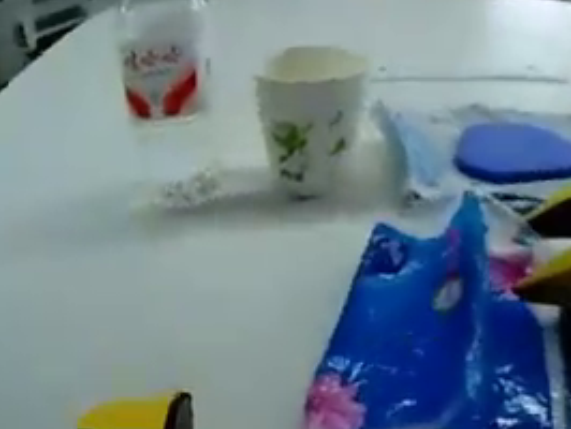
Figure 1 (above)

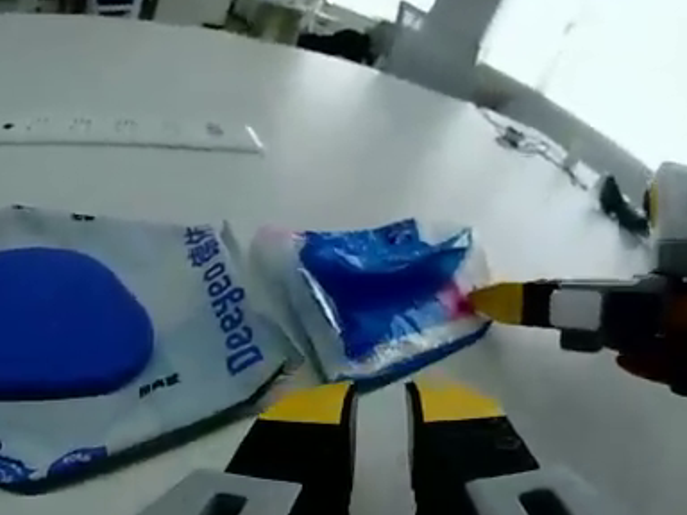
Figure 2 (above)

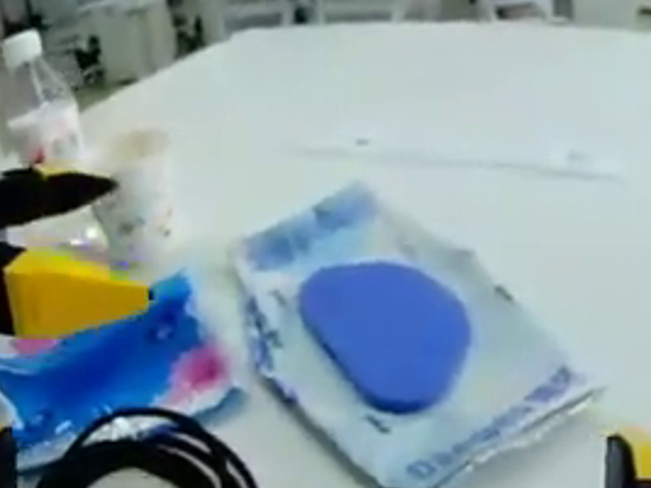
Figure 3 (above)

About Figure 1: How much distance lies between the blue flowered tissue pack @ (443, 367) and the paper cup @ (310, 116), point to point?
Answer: approx. 5.9 inches
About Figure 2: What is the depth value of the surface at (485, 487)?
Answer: approx. 2.5 inches
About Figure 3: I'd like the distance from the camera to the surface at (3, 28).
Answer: approx. 173.4 inches
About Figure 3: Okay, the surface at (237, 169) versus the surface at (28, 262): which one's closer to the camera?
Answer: the surface at (28, 262)
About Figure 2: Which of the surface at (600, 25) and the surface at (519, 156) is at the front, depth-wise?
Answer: the surface at (519, 156)
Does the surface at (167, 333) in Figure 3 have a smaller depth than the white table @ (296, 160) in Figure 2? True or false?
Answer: true
